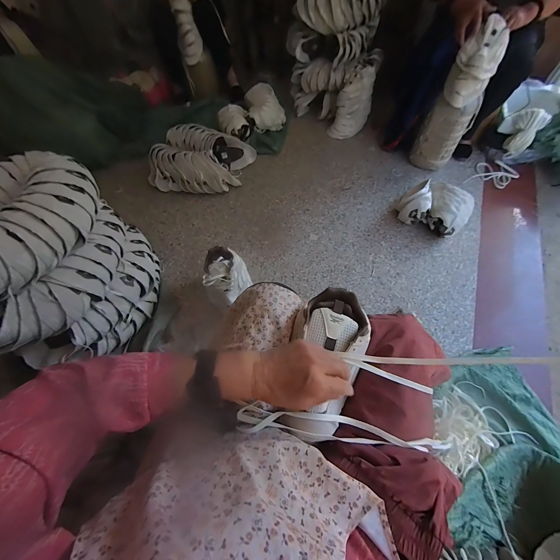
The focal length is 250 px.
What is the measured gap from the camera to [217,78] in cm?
155.0

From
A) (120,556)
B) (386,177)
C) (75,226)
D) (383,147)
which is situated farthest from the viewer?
(383,147)

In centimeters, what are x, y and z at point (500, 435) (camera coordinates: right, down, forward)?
(60.2, 42.4, 68.2)

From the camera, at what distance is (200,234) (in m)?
1.093

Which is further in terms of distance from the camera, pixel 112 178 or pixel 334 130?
pixel 334 130

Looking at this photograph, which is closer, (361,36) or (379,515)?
(379,515)

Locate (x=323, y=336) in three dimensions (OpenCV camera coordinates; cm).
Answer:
(6.8, 8.7, 38.9)

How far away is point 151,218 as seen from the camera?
1.145 meters

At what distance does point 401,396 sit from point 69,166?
85.3 cm

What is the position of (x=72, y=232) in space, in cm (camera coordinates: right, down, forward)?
(-48.6, -11.2, 58.4)

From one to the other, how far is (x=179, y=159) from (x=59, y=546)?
128.8cm

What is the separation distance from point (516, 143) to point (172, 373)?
1.746 m

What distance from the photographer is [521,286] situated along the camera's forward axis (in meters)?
1.017

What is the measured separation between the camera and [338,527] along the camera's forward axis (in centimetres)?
25.3

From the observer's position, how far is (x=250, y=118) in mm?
1373

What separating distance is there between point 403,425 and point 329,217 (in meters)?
0.916

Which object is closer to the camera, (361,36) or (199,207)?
(199,207)

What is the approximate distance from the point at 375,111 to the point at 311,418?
1.750 m

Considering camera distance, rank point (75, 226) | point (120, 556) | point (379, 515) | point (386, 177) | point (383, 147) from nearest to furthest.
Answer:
point (120, 556)
point (379, 515)
point (75, 226)
point (386, 177)
point (383, 147)

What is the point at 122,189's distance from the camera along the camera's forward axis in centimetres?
126.5

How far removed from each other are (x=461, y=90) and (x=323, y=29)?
81.5 centimetres

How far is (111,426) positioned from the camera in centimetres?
25.3

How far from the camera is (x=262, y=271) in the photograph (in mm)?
988
